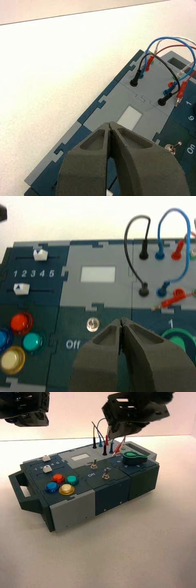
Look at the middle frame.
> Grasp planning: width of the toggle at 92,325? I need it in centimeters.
about 1.7 cm
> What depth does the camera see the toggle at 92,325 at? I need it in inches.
about 8.8 in
